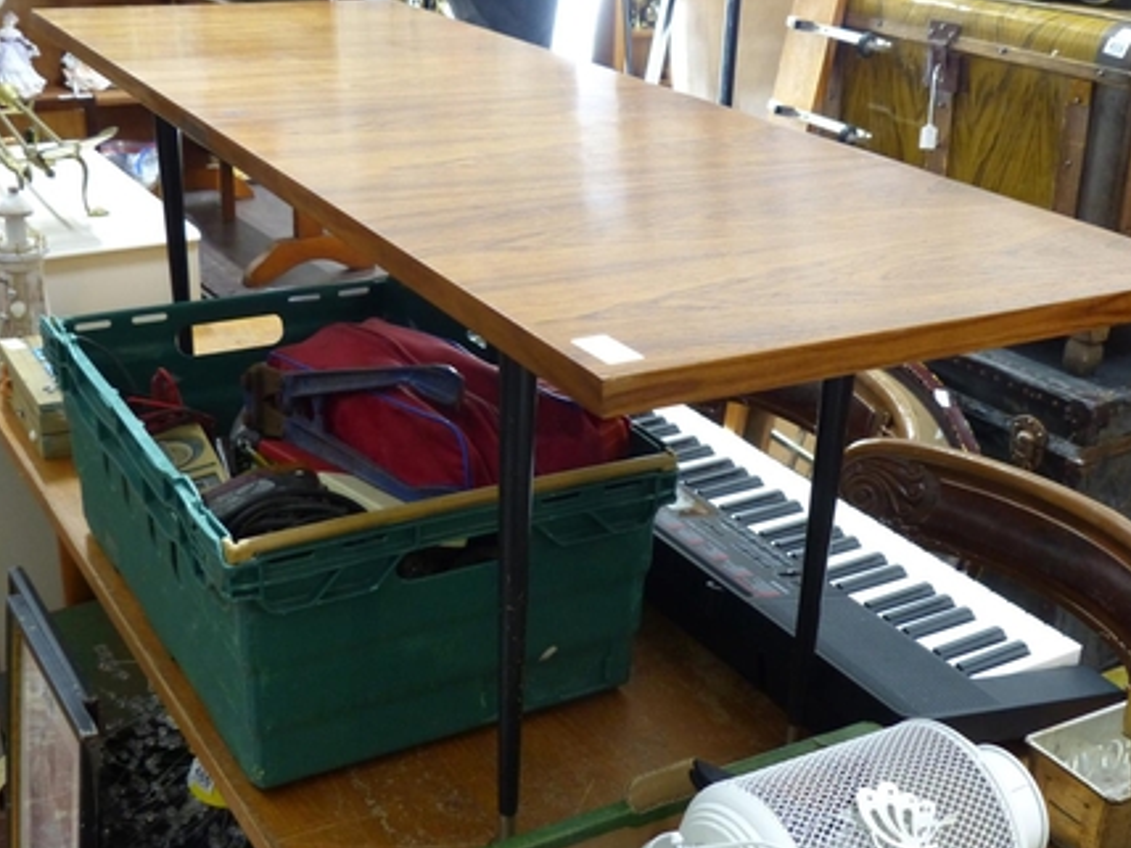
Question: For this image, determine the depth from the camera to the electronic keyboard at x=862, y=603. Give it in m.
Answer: 2.05

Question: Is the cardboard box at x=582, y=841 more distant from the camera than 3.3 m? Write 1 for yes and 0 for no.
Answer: 0

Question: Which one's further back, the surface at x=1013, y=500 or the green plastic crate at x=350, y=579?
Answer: surface at x=1013, y=500

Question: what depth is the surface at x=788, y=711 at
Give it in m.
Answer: 1.95

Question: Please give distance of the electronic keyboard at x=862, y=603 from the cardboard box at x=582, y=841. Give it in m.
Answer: 0.48

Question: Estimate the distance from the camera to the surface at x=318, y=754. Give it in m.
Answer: 1.85

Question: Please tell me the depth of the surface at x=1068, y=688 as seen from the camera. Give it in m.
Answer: 1.92

